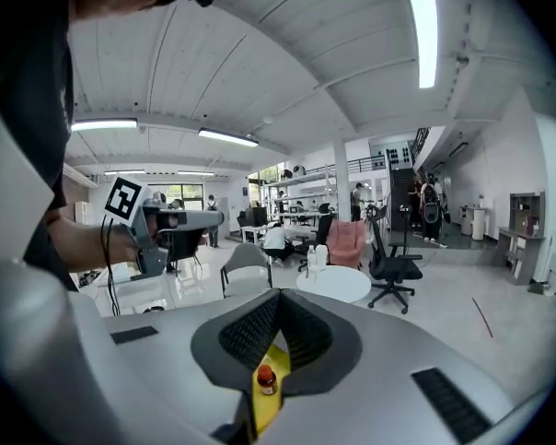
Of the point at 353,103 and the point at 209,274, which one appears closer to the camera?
the point at 353,103

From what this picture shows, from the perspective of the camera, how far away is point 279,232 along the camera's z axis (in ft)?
9.18

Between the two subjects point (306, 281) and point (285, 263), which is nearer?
point (306, 281)

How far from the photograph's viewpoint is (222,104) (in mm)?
1774

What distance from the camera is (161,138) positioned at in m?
2.30

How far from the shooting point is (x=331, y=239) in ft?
7.86

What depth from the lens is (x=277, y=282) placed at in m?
2.18

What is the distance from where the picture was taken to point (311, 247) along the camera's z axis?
3.239 feet

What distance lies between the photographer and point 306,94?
1671 mm

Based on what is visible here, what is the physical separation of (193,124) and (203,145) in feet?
3.73

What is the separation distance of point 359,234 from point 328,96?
2224 millimetres

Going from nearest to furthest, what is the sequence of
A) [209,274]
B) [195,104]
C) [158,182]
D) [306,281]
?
[306,281], [195,104], [209,274], [158,182]

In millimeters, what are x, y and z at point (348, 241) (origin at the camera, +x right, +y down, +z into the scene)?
(1280, 353, 2370)

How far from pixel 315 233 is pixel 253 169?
354.7 centimetres

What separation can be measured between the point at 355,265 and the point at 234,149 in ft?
13.21

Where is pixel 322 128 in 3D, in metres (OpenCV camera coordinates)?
(0.994, -2.112, 2.714)

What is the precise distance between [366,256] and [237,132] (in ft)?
13.00

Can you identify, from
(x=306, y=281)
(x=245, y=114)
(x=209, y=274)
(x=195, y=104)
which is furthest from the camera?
(x=209, y=274)

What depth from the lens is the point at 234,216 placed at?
5.69 meters

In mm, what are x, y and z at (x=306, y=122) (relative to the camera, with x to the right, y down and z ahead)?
(592, -2062, 2509)

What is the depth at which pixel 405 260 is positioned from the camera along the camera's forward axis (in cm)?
113.3

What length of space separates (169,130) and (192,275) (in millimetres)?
3058

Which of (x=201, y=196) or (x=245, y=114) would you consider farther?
(x=201, y=196)
